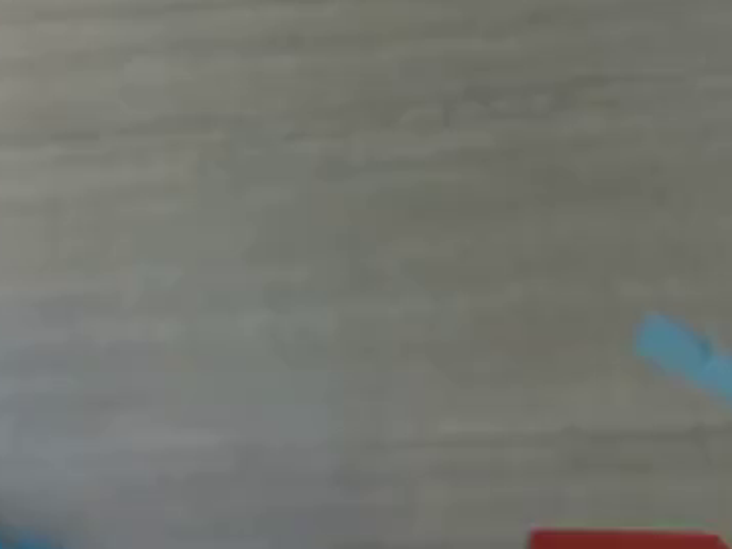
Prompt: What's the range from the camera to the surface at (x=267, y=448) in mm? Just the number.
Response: 228

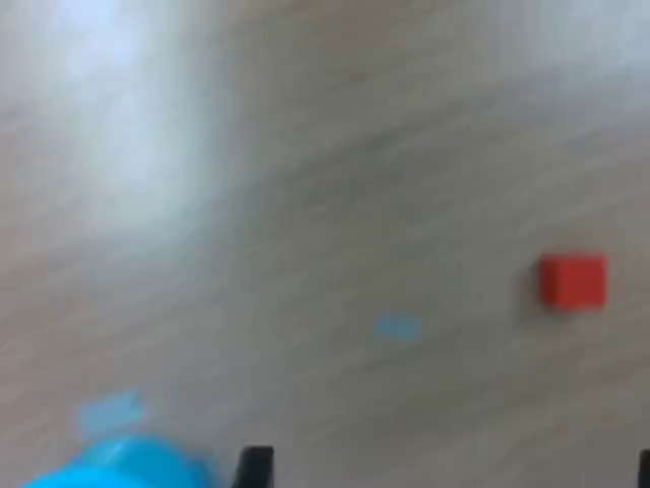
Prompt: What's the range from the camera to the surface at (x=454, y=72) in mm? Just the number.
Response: 338

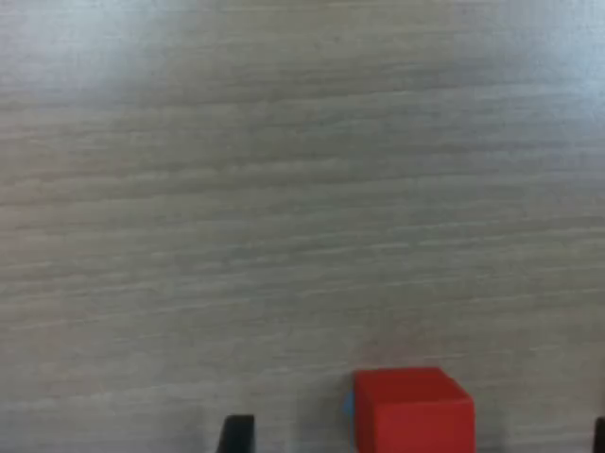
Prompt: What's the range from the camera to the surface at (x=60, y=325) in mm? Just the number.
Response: 161

